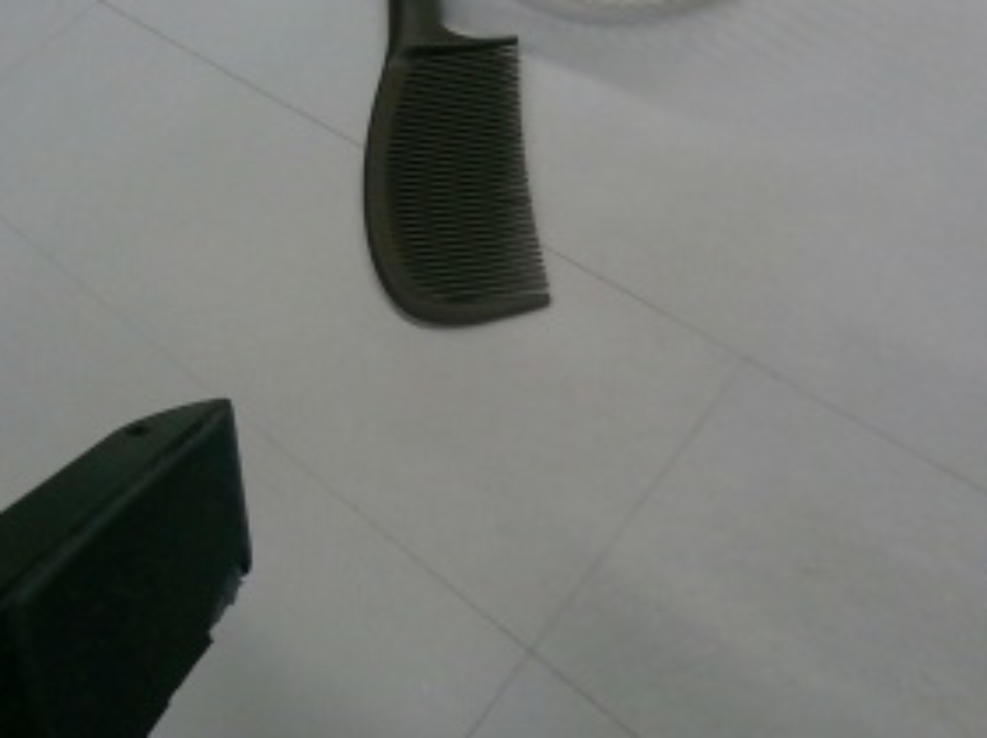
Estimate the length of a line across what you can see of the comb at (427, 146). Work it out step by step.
True size ~ 5.1 cm
Opposite edges: (364, 155), (520, 135)
Size in the image = sqrt((520 - 364)**2 + (155 - 135)**2) = 157 px
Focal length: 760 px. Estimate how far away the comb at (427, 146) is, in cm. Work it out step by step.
Distance = focal length * true size / size in the image = 760 * 5.1 / 157 = 24.7 cm
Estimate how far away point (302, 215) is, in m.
0.245
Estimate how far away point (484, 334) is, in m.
0.216
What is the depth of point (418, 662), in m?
0.180
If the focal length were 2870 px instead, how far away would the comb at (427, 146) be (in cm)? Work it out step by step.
Distance = focal length * true size / size in the image = 2870 * 5.1 / 157 = 93.2 cm
